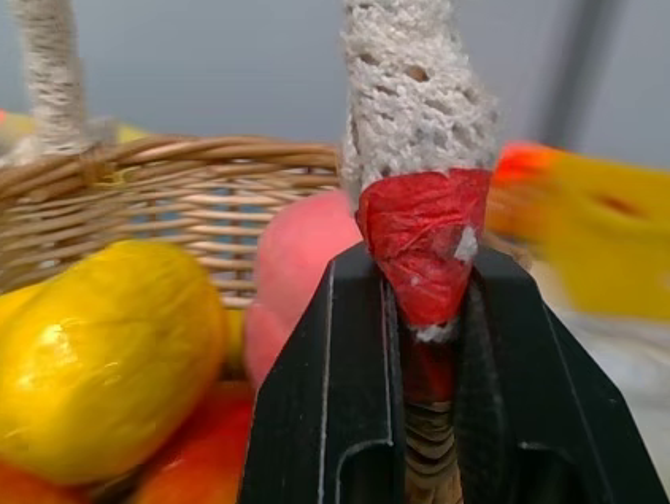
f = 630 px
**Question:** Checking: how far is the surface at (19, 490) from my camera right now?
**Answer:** About 16.4 centimeters.

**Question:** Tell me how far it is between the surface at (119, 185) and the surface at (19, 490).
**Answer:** About 13.5 centimeters.

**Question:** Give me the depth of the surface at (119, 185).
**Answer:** About 26.4 centimeters.

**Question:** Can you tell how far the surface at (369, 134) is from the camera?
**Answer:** About 7.7 centimeters.

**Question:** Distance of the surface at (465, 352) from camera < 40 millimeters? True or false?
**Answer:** False.

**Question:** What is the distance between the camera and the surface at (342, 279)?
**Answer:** About 7.6 centimeters.

